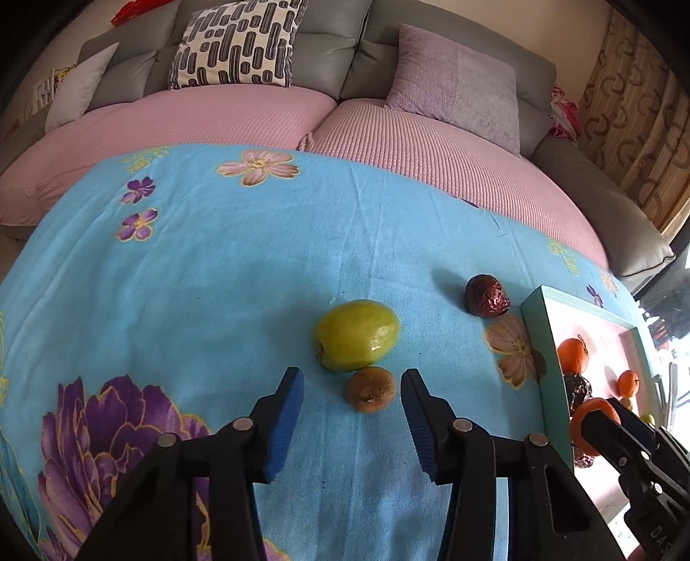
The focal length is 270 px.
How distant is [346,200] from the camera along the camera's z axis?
0.238 meters

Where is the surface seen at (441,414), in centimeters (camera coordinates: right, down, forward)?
(3.2, 3.8, 8.3)

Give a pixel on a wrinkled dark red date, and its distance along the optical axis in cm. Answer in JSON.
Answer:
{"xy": [487, 296], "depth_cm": 18.1}

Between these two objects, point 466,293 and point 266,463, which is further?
point 466,293

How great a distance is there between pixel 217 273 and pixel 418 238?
171 millimetres

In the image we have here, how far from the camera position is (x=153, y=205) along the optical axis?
18.4 cm

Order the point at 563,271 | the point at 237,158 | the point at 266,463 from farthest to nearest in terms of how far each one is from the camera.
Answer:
the point at 563,271 → the point at 237,158 → the point at 266,463

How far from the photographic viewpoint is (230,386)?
0.421ft

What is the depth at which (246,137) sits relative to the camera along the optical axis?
324mm

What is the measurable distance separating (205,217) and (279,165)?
0.109m

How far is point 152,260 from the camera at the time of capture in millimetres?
156

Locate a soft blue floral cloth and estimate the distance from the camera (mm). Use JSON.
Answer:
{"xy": [215, 268], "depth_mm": 167}

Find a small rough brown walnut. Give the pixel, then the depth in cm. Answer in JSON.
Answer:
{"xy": [370, 389], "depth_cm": 12.9}

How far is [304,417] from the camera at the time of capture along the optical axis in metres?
0.129

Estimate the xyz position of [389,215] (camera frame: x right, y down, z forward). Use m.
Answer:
(0.038, -0.084, 0.239)

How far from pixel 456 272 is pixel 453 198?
5.25 inches

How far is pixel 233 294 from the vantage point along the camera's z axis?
0.160 m

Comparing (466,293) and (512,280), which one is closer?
(466,293)

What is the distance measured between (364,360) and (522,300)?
0.610 ft

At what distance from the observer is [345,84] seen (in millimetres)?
628
